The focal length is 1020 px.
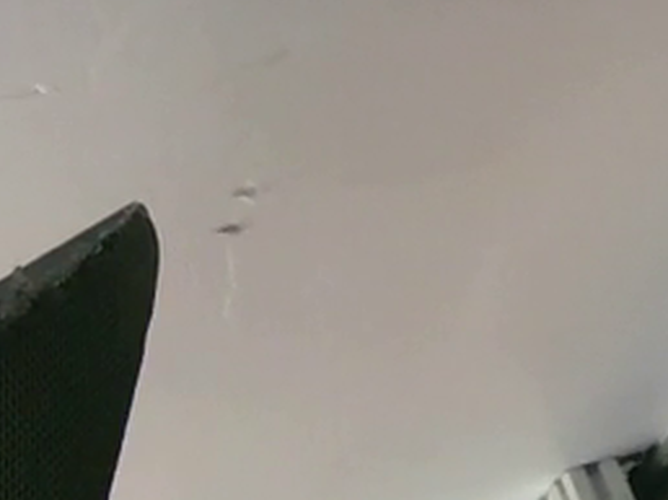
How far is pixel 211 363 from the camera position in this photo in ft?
0.942

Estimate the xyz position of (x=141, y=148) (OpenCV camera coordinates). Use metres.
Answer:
(-0.036, -0.020, 0.200)

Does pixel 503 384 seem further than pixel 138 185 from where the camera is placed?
Yes

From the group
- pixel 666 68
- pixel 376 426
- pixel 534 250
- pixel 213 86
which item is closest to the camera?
pixel 213 86

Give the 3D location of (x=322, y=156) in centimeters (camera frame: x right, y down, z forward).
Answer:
(-0.2, -2.0, 21.8)

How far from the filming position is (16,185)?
0.652ft

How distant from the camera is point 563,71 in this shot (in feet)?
0.706

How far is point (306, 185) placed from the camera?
0.226 meters

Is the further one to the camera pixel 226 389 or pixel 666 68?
pixel 226 389

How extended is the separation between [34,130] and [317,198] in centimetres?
6.7

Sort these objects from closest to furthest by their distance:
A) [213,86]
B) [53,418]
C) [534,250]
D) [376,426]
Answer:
[53,418], [213,86], [534,250], [376,426]

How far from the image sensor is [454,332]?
1.051 ft

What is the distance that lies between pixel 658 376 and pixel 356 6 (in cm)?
29.4

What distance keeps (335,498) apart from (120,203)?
0.245 m

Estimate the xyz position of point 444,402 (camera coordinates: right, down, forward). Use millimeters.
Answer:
(40, 54, 370)

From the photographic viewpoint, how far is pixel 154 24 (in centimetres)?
17.2

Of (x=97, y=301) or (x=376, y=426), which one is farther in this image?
(x=376, y=426)

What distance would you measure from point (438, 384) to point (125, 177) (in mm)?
177

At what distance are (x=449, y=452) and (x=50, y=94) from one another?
0.283 m

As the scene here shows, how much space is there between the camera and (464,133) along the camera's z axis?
0.225 m

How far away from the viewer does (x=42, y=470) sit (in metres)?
0.116

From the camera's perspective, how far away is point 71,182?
7.98 inches

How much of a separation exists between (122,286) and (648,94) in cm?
14.4
